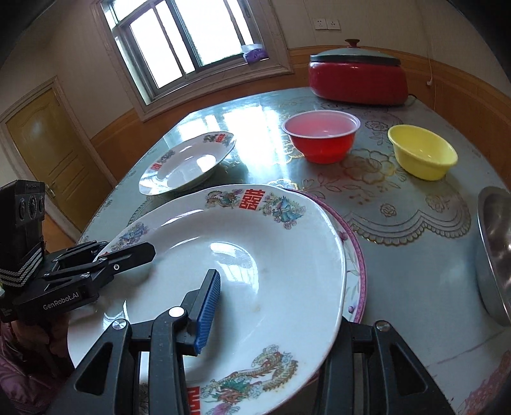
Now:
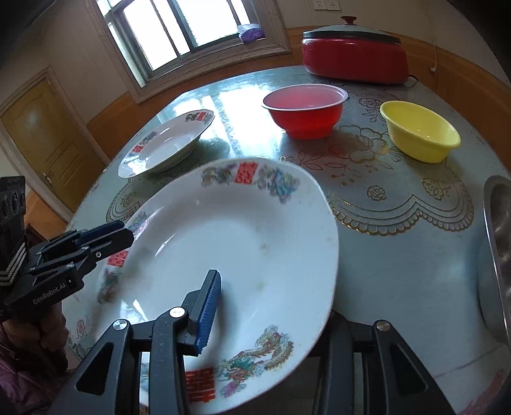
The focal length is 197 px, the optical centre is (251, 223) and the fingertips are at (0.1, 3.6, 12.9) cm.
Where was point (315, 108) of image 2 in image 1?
[332, 136]
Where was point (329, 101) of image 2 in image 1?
[344, 129]
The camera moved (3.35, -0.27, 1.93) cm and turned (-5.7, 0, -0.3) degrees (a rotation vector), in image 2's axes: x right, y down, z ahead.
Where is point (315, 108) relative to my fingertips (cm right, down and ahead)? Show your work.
Same point in image 1: (332, 136)
Lens distortion: too large to triangulate
Depth by eye ≈ 17.8 cm
Right of the camera ≈ 6.8 cm
Down from the camera ≈ -12.3 cm
Offset = (right, down, depth) - fingertips = (6.8, -12.3, 17.8) - (0.1, 3.6, 12.9) = (6.7, -15.9, 4.9) cm
Between the fingers? no
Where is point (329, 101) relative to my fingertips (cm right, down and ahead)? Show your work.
Same point in image 1: (344, 129)
Lens distortion: too large to triangulate
Depth by eye ≈ 22.7 cm
Right of the camera ≈ 11.1 cm
Down from the camera ≈ -17.4 cm
Offset = (right, down, depth) - fingertips = (11.1, -17.4, 22.7) - (0.1, 3.6, 12.9) = (11.0, -21.0, 9.8) cm
Between the fingers? no
